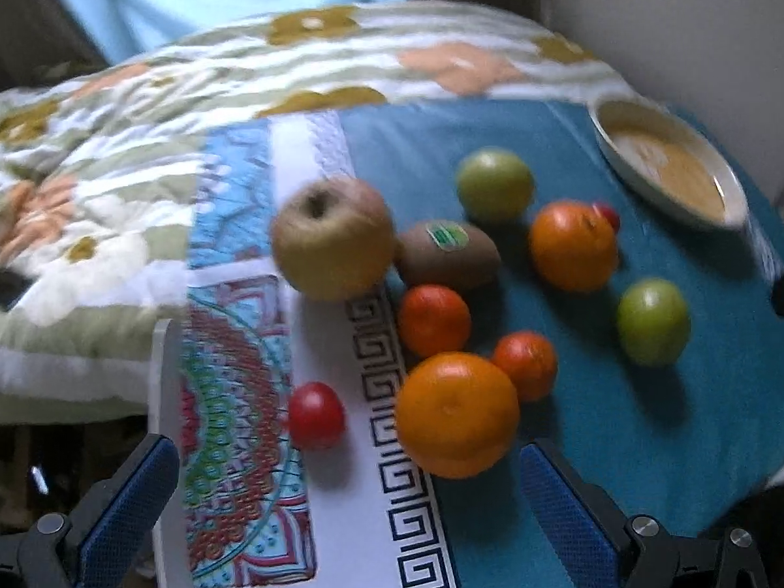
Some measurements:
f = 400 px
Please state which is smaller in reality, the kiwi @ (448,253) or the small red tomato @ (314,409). The small red tomato.
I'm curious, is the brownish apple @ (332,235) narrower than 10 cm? Yes.
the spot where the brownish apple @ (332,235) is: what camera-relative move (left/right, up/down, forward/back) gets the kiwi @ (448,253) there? Left by 6.3 cm, up by 0.5 cm and back by 1.9 cm.
